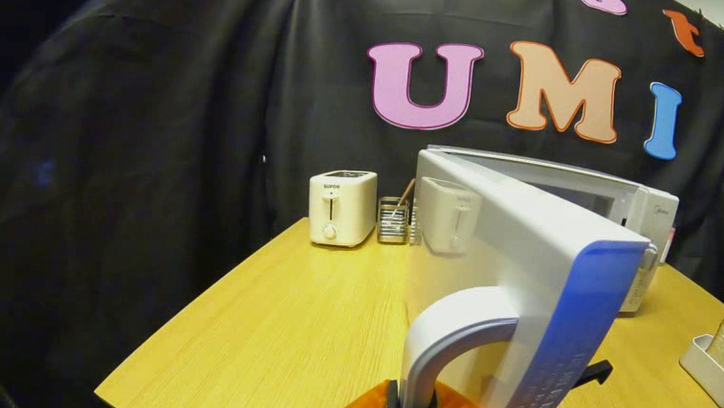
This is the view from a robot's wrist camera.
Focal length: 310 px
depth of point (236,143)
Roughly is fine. 74cm
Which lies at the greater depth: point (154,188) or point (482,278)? point (154,188)
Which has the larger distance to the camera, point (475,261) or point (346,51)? point (346,51)
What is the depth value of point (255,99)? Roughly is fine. 77cm
